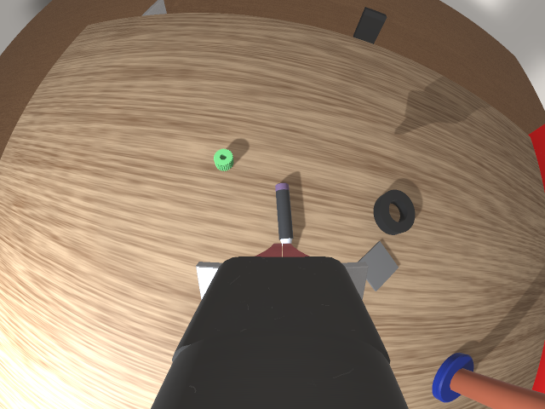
Question: Going by depth from the camera, is the gear at (226, 163) the nearer one relative to point (532, 196)? (Y/N)
Answer: Y

Question: Report the point-to-point distance between the marker at (283, 213) and the gear at (226, 163). Give it in cm. Digits only.
Answer: 9.6

Question: Point (227, 37) from the tile at (378, 266), distance? Give it in cm. Digits only.
Answer: 48.4

Question: Any idea how far point (31, 215) is from point (532, 196)? Give it in cm. Digits only.
Answer: 113.9

Question: Please report the distance between the lens and the marker at (283, 213). Give it in cm. Digits only.
Answer: 28.1

Question: Tell me the distance between the camera and point (31, 215). Give it in cm. Digits only.
Answer: 25.8

